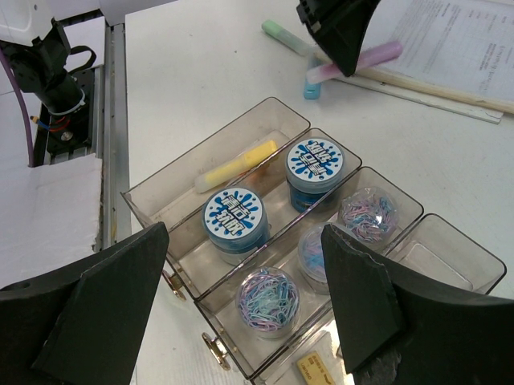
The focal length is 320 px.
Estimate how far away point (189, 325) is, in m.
0.337
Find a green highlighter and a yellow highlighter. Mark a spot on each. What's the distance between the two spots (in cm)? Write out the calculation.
Green highlighter: pixel (271, 28), depth ≈ 57.2 cm
Yellow highlighter: pixel (213, 178), depth ≈ 41.2 cm
Offset across the image ≈ 29.7 cm
Depth offset = 57.2 − 41.2 = 16.0 cm
Distance = √(offset across the image² + depth offset²) = √(29.7² + 16.0²) = 33.7 cm
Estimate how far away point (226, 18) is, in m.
0.641
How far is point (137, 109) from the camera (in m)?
0.532
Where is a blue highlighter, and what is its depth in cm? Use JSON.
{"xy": [311, 90], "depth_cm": 47.4}
